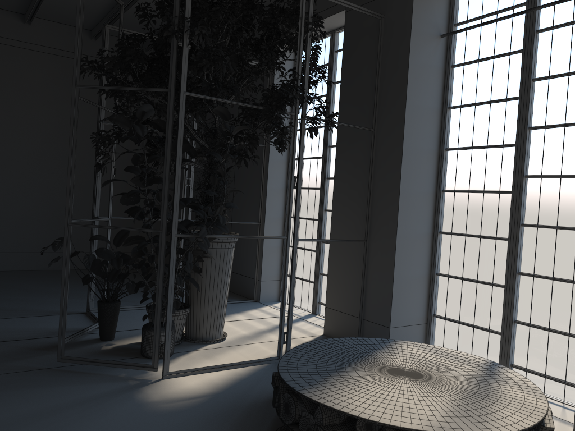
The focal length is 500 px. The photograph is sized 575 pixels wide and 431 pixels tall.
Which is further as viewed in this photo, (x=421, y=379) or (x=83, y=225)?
(x=83, y=225)

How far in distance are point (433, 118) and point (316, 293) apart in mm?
2794

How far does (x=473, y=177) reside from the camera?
476 centimetres

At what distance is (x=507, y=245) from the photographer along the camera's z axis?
14.6 feet

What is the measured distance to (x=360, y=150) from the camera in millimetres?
5236

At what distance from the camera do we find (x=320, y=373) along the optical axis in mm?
3197

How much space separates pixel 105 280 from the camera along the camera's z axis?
4842 mm

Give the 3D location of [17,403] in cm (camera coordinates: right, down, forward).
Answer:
(-179, 125, 330)

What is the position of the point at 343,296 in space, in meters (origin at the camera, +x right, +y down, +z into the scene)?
(0.60, 0.87, 5.37)

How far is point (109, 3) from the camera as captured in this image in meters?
7.60

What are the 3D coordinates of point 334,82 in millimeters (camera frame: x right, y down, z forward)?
(620, -1735, 6506)

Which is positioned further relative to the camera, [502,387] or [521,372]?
[521,372]

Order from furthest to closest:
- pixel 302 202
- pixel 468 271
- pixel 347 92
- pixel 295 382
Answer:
pixel 302 202
pixel 347 92
pixel 468 271
pixel 295 382

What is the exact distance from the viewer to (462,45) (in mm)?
4924

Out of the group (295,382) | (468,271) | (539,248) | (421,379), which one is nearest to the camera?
(295,382)

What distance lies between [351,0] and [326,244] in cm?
295

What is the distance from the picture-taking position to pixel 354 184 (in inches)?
209

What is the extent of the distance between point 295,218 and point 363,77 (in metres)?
1.79

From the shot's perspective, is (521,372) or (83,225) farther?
(521,372)

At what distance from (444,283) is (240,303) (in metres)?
3.04

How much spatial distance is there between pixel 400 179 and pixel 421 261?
0.88 metres

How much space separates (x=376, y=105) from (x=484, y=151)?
1.13 meters

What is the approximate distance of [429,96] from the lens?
4.92 meters
